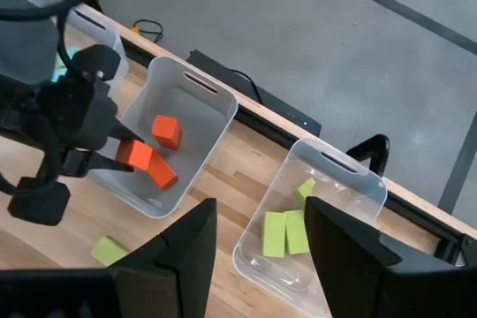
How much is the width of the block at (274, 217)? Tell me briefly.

0.031 m wide.

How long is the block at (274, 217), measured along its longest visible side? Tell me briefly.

Looks like 0.060 m.

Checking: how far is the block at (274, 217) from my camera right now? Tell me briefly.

Maybe 0.408 m.

